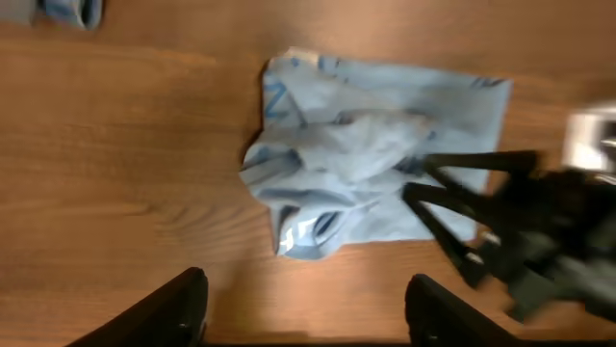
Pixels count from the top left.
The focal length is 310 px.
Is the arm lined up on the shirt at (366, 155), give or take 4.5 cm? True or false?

False.

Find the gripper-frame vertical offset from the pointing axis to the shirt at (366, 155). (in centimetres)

It's 3 cm down in the gripper's frame.

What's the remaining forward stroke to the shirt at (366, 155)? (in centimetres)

That'd be 17 cm.

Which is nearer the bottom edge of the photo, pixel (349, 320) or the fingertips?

Pixel (349, 320) is closer to the bottom edge than the fingertips.

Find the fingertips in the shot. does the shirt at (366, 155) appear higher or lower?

In the shot, the shirt at (366, 155) appears higher than the fingertips.

